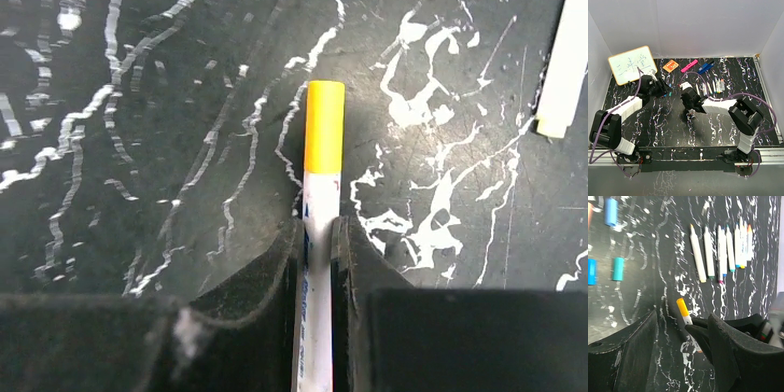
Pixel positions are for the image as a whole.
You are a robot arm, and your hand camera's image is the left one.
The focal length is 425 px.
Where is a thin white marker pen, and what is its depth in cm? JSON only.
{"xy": [320, 197], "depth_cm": 13.9}
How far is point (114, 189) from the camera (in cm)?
16.8
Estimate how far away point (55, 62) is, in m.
0.161
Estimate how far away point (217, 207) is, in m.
0.169
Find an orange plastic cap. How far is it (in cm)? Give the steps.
Pixel: (324, 139)
Edge pixels: (322, 174), (326, 80)
Span in pixels = sqrt((326 - 322)**2 + (174 - 80)**2) = 94 px
Actual span ~ 3.0 cm
Depth = focal length * actual span / span in pixels = 425 * 3.0 / 94 = 13.6 cm
